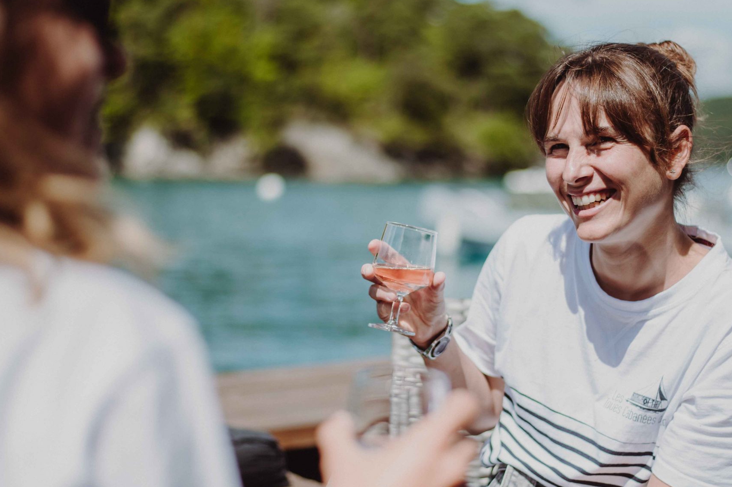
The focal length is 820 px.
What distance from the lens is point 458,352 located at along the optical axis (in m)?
2.14

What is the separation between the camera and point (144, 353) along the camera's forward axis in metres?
0.65

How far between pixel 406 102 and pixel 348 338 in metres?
50.5

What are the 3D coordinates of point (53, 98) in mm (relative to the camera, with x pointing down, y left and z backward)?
(-127, 274, -742)

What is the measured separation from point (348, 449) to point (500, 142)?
209 ft

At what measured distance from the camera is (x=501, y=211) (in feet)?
75.5

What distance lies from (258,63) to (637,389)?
215ft

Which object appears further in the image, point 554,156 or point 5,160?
point 554,156

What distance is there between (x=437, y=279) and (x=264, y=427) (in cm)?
118

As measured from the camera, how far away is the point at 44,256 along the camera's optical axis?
0.70 metres

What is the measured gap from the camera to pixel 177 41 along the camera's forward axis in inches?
2525

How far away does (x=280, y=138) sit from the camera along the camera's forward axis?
60.9 meters

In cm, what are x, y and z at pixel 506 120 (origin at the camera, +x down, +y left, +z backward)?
(-1007, -1145, -6642)

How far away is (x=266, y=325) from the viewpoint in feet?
54.6

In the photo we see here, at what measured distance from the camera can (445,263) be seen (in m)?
23.2

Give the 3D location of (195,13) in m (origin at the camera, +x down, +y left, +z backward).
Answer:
(-18.61, 13.72, -67.46)

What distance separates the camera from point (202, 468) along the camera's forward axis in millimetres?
665

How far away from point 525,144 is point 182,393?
6629 cm

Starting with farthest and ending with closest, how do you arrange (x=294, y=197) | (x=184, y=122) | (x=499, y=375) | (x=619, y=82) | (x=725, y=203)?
1. (x=184, y=122)
2. (x=294, y=197)
3. (x=725, y=203)
4. (x=499, y=375)
5. (x=619, y=82)

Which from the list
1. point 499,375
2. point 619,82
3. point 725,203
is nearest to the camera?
point 619,82

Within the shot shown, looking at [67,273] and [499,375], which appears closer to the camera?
[67,273]

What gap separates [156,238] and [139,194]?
41.6 meters

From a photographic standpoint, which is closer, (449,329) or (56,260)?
(56,260)
